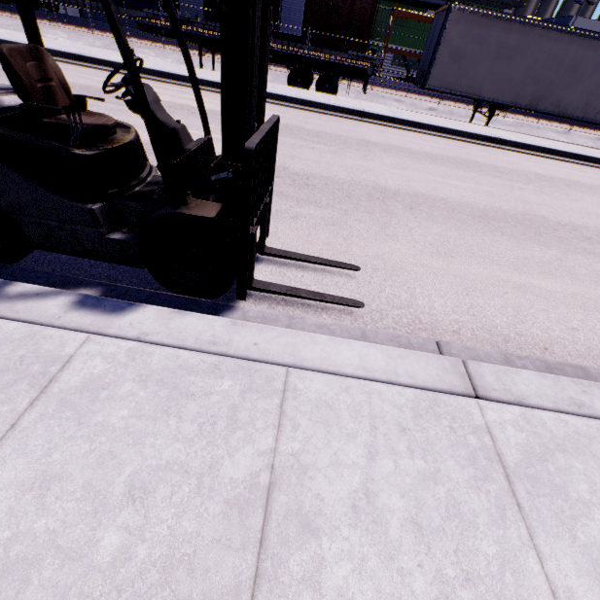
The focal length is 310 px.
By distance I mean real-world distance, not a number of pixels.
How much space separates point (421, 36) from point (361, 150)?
33.0 metres

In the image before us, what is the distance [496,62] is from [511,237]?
13.1 metres

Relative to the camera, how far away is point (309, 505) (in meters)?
1.41

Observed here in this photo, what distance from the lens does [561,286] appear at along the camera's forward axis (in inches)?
155

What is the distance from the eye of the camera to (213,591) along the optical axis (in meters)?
1.15

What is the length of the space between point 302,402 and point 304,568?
2.46 ft

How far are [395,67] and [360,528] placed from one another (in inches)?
1594

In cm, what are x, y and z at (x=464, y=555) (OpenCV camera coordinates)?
(72, 112, 135)

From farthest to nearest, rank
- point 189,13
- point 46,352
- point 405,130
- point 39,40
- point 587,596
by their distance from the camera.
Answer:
point 189,13 > point 405,130 > point 39,40 > point 46,352 > point 587,596

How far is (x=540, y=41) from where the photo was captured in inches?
493

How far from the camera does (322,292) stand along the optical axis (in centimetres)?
309

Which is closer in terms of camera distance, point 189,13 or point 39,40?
point 39,40

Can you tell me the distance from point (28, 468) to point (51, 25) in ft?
89.4

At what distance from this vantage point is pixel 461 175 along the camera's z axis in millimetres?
7405

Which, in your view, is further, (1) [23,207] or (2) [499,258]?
(2) [499,258]

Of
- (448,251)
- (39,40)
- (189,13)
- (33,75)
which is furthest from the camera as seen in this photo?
(189,13)

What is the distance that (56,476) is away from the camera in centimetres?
135

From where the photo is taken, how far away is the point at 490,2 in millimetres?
33854

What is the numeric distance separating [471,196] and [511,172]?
11.6 ft

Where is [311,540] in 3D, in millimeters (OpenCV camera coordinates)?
(50, 1023, 1312)

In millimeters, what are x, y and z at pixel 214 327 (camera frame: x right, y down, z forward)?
(-583, 187, 2128)

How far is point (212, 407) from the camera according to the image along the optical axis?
1704mm

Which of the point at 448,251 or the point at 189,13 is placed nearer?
the point at 448,251
